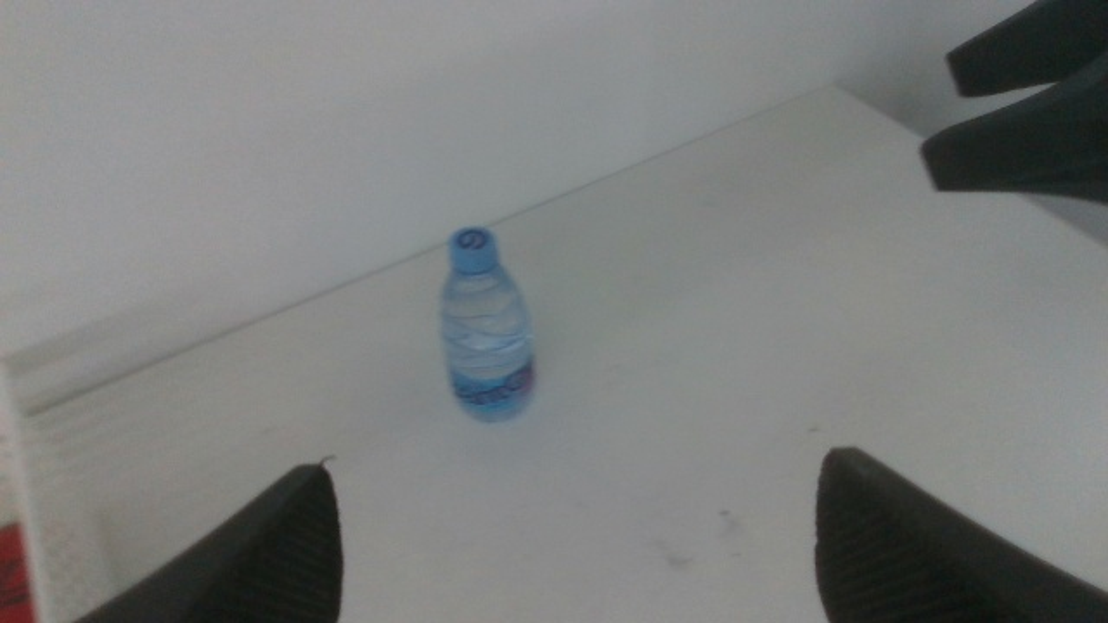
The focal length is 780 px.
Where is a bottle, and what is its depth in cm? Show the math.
Location: (487, 321)
Endpoints: (441, 331), (528, 317)
Span in pixels = sqrt((528 - 441)^2 + (331 - 317)^2) = 88 px
Physical span ≈ 6.0 cm
Distance from the camera = focal length * physical span / span in pixels = 780 * 6.0 / 88 = 53.2 cm
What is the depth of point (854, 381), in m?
0.607
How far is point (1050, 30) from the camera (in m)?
0.299
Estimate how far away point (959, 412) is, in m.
0.584
